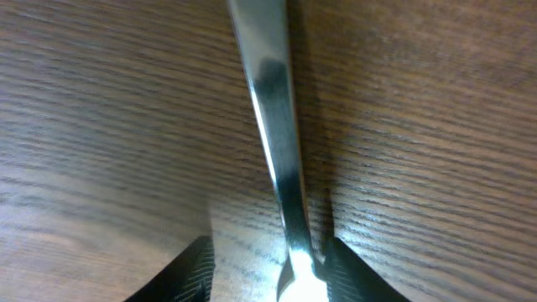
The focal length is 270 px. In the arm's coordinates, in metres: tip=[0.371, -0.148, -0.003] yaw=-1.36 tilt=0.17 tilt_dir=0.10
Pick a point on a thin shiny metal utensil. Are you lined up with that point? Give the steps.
Thin shiny metal utensil: pixel (258, 15)
Where the gripper would land: (265, 240)
Error right in the image: about -0.002 m
Error up in the image: about 0.075 m
Image right, in the arm's axes = (cos(yaw), sin(yaw)) = (cos(-1.36), sin(-1.36)) = (0.209, -0.978)
Image up, in the arm's axes = (-sin(yaw), cos(yaw)) = (0.978, 0.209)
Move = error right * image right + error up * image up = -0.002 * (0.209, -0.978) + 0.075 * (0.978, 0.209) = (0.073, 0.018) m
Goal = tip + move = (0.371, -0.148) + (0.073, 0.018) = (0.444, -0.130) m
Distance to move = sqrt(0.073^2 + 0.018^2) = 0.075 m
Lined up (within 0.02 m)? 0.075 >= 0.02, so no
